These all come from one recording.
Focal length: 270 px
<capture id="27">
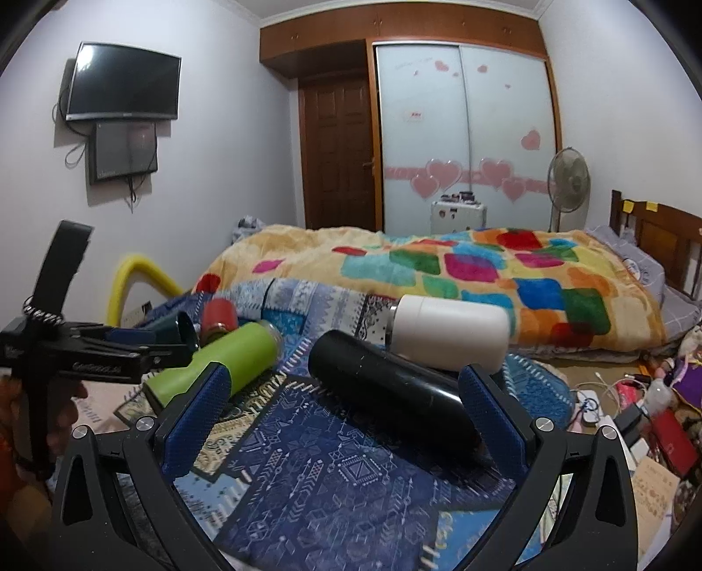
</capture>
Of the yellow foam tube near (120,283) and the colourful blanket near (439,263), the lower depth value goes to the colourful blanket.
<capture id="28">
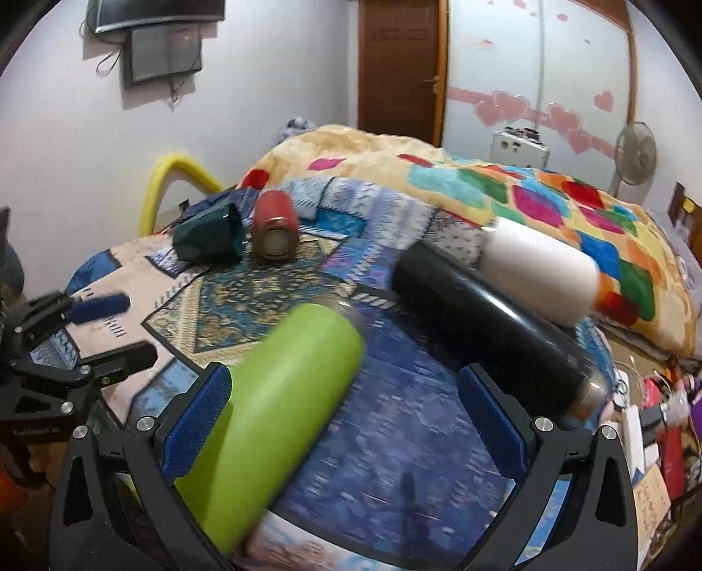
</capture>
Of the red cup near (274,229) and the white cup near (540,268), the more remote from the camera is the red cup.
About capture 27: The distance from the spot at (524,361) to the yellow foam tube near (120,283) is 1.480 metres.
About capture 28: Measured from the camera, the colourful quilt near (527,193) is 0.581 metres away.
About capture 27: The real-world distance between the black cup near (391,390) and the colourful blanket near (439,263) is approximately 0.586 metres.
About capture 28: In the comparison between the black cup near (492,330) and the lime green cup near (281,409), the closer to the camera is the lime green cup.
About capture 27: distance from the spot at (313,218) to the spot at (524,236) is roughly 2.374 metres
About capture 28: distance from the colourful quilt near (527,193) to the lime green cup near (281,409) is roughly 0.774 metres
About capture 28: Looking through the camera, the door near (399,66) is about 1.880 metres away.
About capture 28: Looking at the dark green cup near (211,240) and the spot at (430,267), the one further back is the dark green cup near (211,240).
